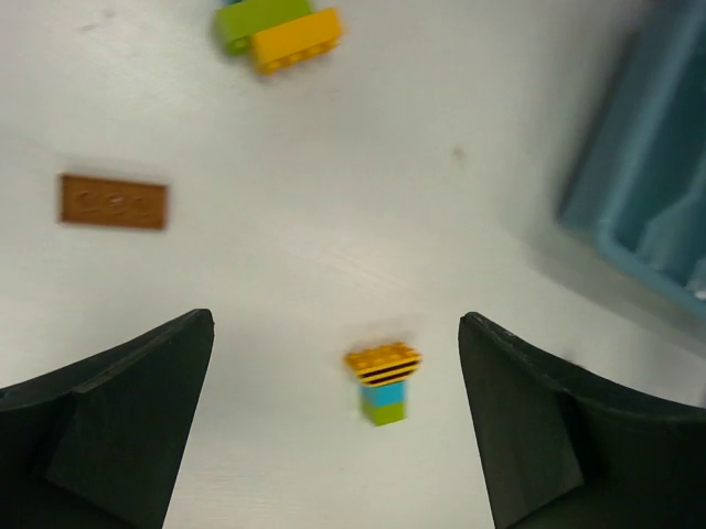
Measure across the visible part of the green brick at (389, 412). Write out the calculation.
True span ≈ 3.8 cm
Opposite edges: (363, 411), (405, 414)
Span in the image = sqrt((405 - 363)^2 + (414 - 411)^2) = 42 px
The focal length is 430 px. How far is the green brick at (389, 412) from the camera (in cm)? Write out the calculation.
Distance = focal length * true span / span in the image = 430 * 3.8 / 42 = 38.9 cm
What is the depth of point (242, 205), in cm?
32.6
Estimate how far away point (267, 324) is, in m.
0.352
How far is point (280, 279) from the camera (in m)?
0.349
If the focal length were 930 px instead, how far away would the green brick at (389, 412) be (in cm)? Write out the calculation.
Distance = focal length * true span / span in the image = 930 * 3.8 / 42 = 84.1 cm
